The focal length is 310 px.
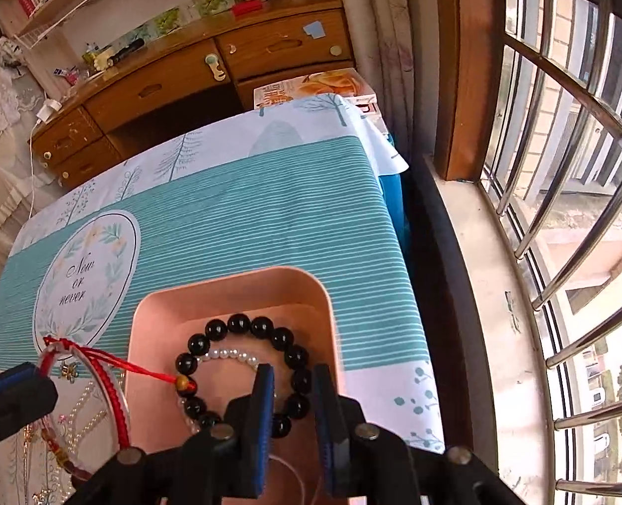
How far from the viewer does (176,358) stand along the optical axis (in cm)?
17.6

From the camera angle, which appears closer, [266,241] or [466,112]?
[266,241]

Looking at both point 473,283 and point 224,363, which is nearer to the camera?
point 224,363

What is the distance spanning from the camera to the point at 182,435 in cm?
16.1

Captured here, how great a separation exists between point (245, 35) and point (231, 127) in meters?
0.495

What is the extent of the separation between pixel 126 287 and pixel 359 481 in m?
0.268

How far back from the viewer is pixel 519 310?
1.631 feet

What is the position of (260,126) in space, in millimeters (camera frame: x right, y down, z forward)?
(-60, -156, 349)

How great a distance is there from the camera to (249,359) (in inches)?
7.10

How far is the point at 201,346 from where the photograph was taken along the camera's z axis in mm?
178

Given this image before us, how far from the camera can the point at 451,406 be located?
23.76 inches

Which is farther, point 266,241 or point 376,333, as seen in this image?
point 266,241

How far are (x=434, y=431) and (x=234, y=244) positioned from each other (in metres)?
0.203

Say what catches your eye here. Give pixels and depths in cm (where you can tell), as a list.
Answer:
- black bead bracelet (241, 324)
- tray (231, 285): 17.7 cm
- thin white cord bracelet (301, 498)
- small pearl bracelet (231, 354)

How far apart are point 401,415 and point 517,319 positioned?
49.2 centimetres

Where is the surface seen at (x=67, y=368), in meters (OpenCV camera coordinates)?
(-0.233, 0.103, 0.206)

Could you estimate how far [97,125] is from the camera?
780 mm

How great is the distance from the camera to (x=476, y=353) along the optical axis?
0.521 meters
